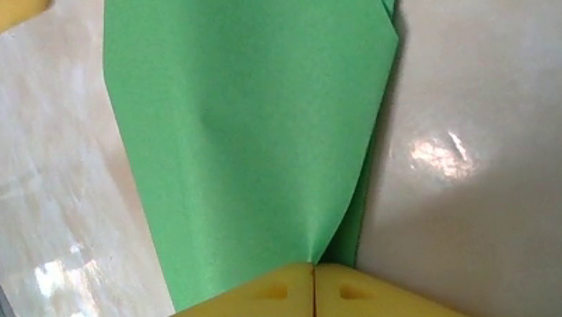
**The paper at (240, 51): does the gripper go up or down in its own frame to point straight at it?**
Go up.

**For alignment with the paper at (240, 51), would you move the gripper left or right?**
The paper at (240, 51)? left.

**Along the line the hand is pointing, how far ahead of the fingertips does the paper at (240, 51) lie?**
Roughly 0.020 m.

